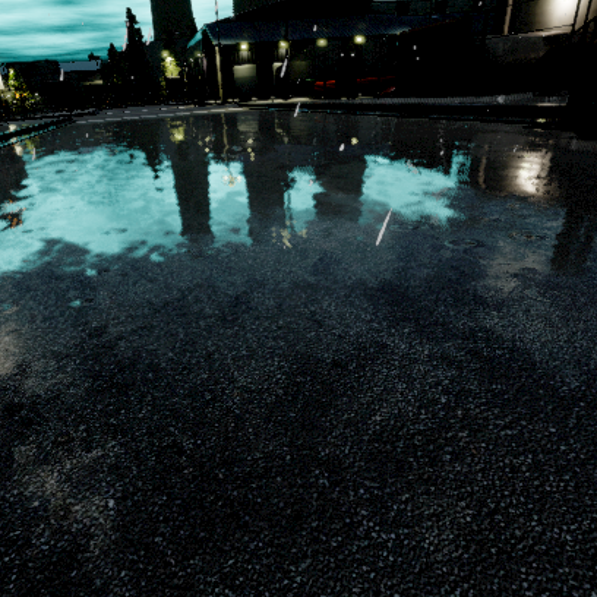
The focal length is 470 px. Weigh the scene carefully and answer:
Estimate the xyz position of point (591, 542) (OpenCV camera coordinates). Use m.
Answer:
(0.60, 0.50, 0.96)

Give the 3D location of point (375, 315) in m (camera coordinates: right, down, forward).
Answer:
(0.31, 0.08, 2.01)

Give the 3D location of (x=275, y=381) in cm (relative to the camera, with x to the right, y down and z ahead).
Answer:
(-8, 28, 154)

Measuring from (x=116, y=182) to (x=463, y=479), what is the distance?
573 cm

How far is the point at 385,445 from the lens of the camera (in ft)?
4.07

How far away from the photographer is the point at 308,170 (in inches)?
230

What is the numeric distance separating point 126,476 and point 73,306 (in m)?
1.32

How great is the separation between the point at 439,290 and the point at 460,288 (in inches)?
3.7

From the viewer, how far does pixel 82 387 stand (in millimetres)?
1527

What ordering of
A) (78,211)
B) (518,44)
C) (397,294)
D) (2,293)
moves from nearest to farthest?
1. (397,294)
2. (2,293)
3. (78,211)
4. (518,44)

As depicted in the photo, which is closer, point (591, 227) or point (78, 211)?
point (591, 227)

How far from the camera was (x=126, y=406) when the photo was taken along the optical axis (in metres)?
1.42

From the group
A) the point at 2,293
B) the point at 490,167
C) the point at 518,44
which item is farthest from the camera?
the point at 518,44

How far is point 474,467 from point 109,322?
1.57 m

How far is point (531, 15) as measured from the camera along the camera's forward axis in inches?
979

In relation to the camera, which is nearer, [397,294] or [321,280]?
[397,294]

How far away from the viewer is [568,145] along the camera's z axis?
653 cm

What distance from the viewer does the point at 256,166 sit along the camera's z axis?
6.45m

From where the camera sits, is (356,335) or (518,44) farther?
(518,44)

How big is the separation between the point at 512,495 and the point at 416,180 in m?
4.12

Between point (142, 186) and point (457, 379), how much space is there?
15.6ft

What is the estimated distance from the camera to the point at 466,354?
1.68 meters

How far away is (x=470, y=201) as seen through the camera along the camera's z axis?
3909 mm
